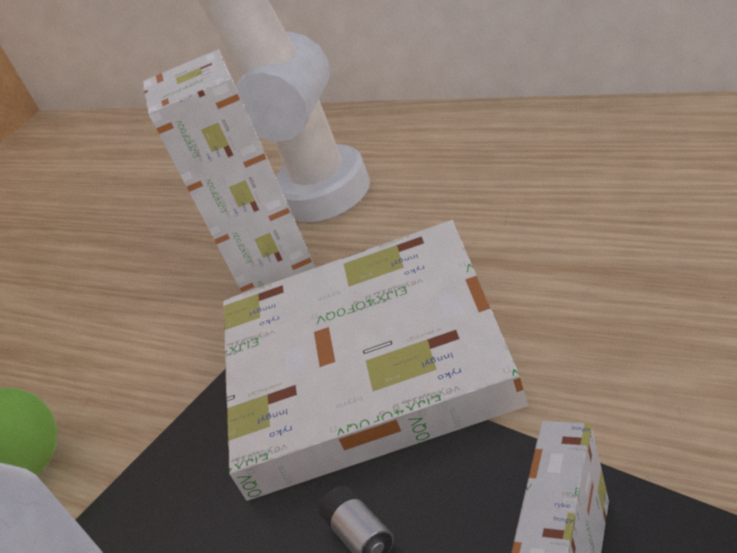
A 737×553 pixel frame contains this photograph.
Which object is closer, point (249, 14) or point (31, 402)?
point (31, 402)

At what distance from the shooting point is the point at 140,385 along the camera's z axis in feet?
2.52

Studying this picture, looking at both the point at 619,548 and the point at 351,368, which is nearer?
the point at 619,548

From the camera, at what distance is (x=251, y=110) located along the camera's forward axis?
0.81 meters

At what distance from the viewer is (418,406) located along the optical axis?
0.60 m

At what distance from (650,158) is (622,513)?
14.75 inches

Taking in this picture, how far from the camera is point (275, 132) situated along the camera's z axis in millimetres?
823

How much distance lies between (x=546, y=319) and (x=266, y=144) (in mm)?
482

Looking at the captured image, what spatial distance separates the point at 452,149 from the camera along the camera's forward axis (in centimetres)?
90.7

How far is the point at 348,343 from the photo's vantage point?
0.67 m

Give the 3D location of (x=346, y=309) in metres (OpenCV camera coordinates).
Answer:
(-0.017, 0.027, 0.705)

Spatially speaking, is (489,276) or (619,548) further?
(489,276)

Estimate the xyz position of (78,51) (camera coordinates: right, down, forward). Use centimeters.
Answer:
(-40.0, -31.1, 122.0)

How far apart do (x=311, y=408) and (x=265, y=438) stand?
3.9cm

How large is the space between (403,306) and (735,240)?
0.856ft

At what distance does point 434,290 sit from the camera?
690mm

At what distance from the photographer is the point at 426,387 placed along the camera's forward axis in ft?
2.01
